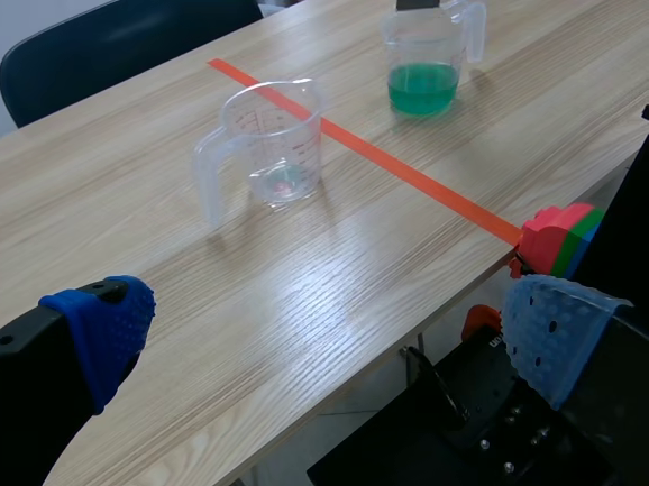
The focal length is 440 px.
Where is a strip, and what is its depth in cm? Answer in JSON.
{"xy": [473, 212], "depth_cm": 38.9}
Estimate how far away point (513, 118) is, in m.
0.47
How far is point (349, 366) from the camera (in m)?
0.31
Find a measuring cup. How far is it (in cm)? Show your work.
Location: (273, 140)
Edge pixels: (195, 170), (319, 128)
Apparent span = √((319 - 195)² + (170 - 128)²) = 131 px
Physical span ≈ 11.4 cm
Depth = focal length × physical span / apparent span = 440 × 11.4 / 131 = 38.3 cm
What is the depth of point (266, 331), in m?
0.34
